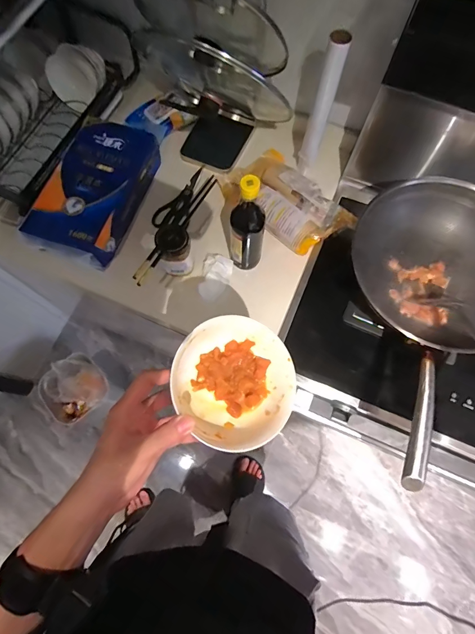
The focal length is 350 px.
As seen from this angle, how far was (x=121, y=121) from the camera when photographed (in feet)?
2.994

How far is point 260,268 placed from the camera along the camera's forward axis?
2.587ft

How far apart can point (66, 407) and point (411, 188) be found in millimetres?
1339

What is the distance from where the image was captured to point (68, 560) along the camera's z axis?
1.073 feet

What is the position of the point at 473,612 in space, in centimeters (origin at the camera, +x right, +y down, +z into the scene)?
(85.6, 107.5, 127.2)

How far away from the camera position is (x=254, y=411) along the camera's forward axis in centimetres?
40.9

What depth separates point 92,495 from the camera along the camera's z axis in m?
0.319

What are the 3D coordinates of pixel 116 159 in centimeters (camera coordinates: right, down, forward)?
(-26.6, -34.6, 77.0)

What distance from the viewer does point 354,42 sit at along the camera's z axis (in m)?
0.697

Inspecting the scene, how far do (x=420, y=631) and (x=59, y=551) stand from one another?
1548 millimetres

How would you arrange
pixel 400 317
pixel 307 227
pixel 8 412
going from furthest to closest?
1. pixel 8 412
2. pixel 307 227
3. pixel 400 317

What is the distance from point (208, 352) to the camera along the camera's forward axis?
1.359 ft

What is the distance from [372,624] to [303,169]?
158.2 centimetres

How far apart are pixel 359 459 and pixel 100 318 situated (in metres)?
1.262

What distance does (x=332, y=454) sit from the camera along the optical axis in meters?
1.434

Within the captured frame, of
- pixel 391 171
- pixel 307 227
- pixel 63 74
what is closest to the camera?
pixel 307 227

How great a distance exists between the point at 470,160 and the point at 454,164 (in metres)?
0.037

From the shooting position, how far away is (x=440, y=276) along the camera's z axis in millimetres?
688

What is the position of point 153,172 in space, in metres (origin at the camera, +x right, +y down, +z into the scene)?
(-0.199, -0.343, 0.832)

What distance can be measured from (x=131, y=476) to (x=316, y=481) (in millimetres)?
1269

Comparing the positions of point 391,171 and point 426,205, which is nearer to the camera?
point 426,205

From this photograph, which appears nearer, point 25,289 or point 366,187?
point 366,187

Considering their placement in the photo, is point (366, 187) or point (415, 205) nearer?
point (415, 205)
